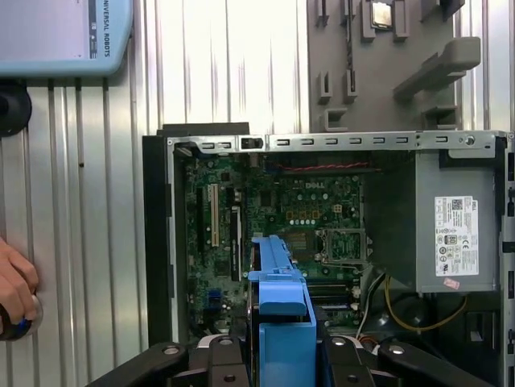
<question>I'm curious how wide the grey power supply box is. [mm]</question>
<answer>around 148 millimetres</answer>
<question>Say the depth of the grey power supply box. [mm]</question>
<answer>around 308 millimetres</answer>
